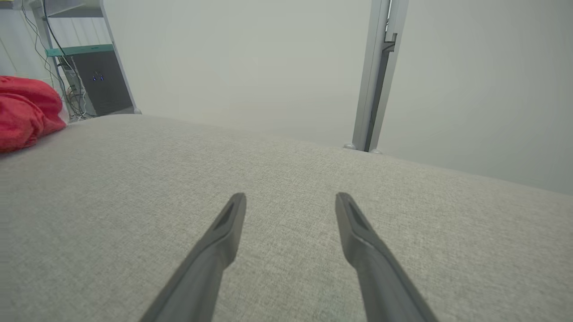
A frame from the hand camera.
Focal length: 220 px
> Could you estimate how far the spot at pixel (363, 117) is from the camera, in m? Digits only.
0.580
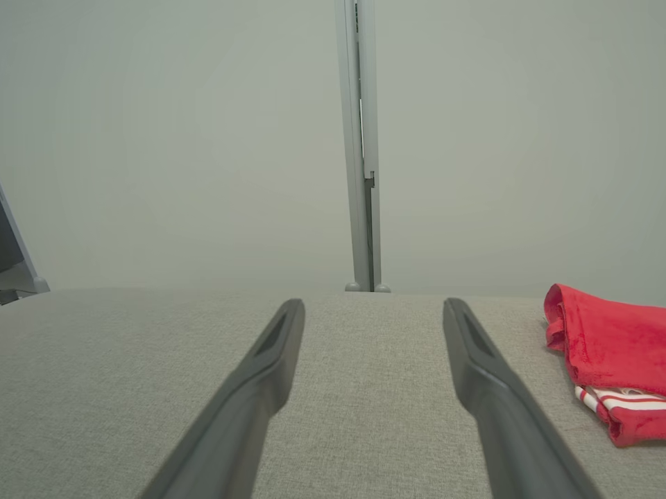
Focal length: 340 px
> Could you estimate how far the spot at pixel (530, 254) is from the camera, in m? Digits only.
0.699
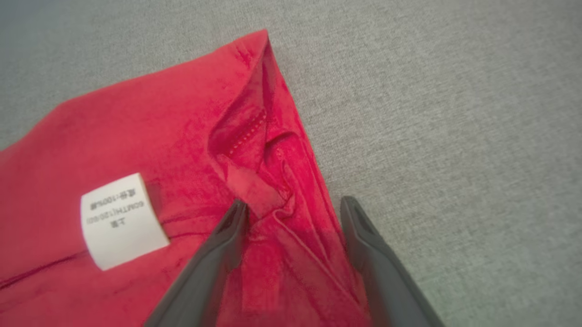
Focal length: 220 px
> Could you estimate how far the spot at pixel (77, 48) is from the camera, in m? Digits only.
0.135
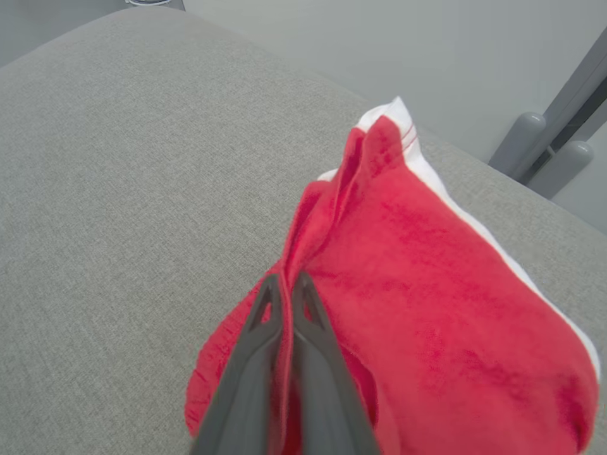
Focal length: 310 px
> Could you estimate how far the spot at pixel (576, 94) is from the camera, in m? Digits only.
0.439
